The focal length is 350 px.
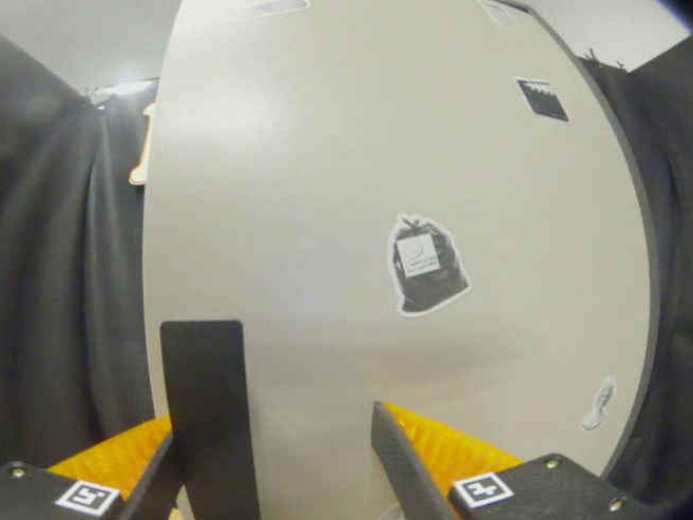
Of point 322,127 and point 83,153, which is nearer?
point 322,127

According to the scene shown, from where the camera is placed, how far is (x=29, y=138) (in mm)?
486

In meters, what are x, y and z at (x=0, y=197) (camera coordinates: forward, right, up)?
(0.418, -0.678, 0.162)

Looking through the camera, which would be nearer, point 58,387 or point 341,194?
point 341,194

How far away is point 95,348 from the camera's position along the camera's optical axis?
596 millimetres

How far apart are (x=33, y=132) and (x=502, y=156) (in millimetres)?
905

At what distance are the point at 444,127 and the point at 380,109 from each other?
46 mm

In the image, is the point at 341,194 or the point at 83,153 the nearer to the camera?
the point at 341,194

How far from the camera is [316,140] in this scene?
201mm

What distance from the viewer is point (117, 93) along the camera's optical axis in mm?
841

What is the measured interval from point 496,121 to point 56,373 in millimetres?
889

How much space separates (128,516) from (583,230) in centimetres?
31.0

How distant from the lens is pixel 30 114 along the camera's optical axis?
1.545 feet

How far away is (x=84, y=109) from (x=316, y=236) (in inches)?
40.10

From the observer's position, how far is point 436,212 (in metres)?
0.201

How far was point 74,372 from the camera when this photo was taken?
0.554 meters

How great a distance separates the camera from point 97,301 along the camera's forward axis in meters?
0.616

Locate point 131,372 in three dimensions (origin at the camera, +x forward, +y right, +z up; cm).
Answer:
(57.8, -43.7, -26.9)

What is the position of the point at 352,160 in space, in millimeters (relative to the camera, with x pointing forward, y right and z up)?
(201, 5, 68)

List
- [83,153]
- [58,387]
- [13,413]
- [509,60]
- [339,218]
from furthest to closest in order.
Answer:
[83,153], [58,387], [13,413], [509,60], [339,218]

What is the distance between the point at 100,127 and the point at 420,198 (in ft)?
3.448

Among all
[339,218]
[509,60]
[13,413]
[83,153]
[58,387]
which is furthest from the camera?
[83,153]

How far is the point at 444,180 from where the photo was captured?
0.207 meters
